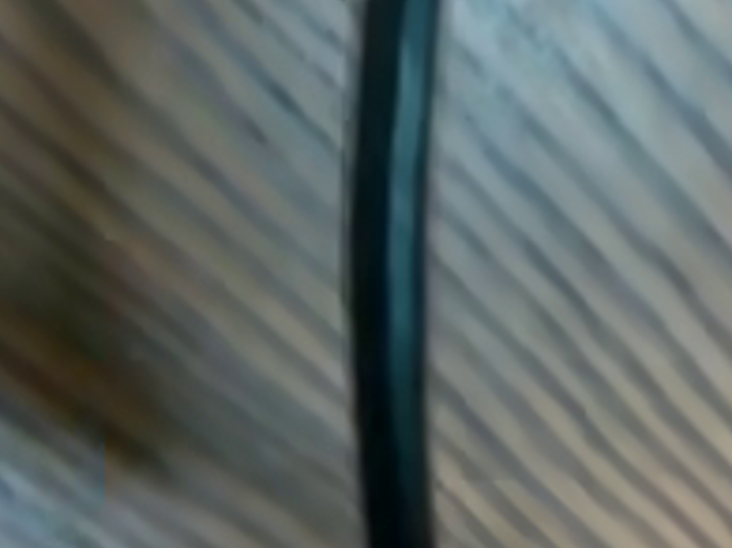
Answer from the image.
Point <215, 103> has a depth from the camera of 4.2in.
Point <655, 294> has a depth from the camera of 4.8in.
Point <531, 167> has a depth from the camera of 4.6in.
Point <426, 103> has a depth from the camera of 4.4in.
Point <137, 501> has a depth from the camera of 4.6in.
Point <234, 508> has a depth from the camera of 4.7in.
